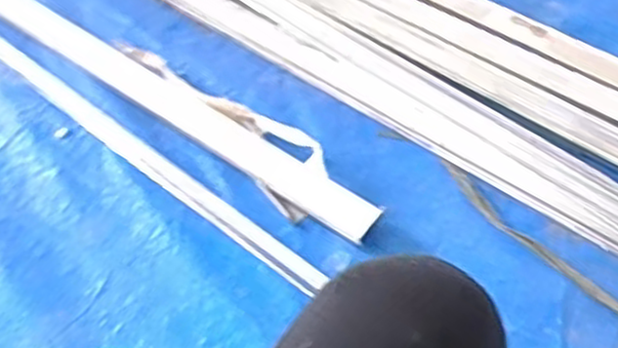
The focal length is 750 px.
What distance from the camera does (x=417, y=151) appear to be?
1.035m

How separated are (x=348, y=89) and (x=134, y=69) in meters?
0.338

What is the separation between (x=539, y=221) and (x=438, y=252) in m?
0.137

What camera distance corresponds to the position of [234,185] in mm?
1055

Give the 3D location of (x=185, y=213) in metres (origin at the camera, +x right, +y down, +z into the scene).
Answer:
(-0.156, 0.050, 1.036)

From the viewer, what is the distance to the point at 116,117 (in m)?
1.183

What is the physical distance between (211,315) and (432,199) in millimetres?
308

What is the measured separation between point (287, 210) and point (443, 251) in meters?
0.213

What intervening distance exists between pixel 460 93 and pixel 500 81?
6.2 cm

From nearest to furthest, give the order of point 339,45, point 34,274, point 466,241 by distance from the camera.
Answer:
point 466,241
point 34,274
point 339,45

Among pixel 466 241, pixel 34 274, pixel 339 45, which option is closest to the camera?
pixel 466 241

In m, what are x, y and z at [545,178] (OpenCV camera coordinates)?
(0.314, 0.008, 0.963)

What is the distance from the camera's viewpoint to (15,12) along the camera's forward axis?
1.361m

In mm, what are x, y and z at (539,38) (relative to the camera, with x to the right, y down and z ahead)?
(353, -208, 1102)

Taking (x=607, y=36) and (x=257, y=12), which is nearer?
(x=607, y=36)

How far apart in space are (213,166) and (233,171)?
32 millimetres

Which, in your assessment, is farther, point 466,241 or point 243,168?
point 243,168

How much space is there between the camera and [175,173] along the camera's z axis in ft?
3.572

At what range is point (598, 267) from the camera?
2.866ft

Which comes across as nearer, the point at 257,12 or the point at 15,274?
the point at 15,274

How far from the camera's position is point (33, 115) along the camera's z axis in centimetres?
124.3

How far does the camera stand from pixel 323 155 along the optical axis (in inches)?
39.98

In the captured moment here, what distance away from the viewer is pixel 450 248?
0.946m
